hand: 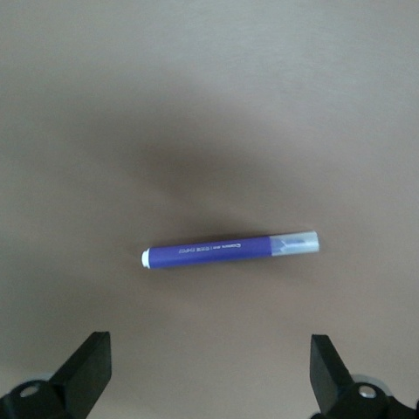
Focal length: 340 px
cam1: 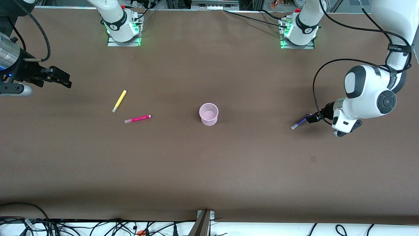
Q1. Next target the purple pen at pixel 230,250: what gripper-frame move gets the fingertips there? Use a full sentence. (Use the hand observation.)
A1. Reaching the purple pen at pixel 230,250 means the fingers travel 8 mm right, 27 mm up and 90 mm forward.

